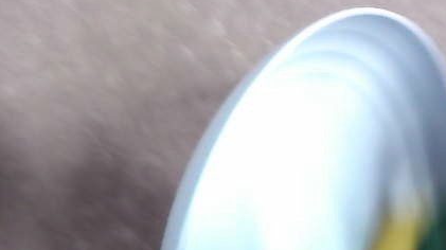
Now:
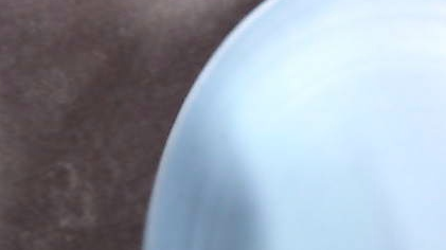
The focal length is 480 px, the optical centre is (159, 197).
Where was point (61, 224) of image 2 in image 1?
out of view
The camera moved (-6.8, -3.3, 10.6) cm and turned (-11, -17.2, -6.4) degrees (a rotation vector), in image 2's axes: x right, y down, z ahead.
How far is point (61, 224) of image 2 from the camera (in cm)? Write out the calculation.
Same point in image 1: out of view, so can't triangulate
Depth by eye ≈ 16.9 cm
